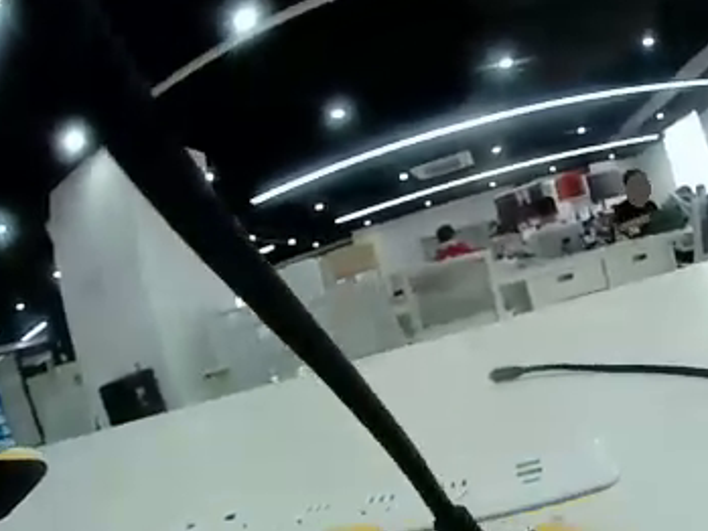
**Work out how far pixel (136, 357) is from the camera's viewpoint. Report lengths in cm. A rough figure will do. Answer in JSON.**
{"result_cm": 252}

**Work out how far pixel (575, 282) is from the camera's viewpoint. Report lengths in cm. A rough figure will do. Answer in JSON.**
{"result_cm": 191}

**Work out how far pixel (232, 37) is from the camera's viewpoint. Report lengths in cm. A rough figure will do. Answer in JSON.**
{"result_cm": 240}

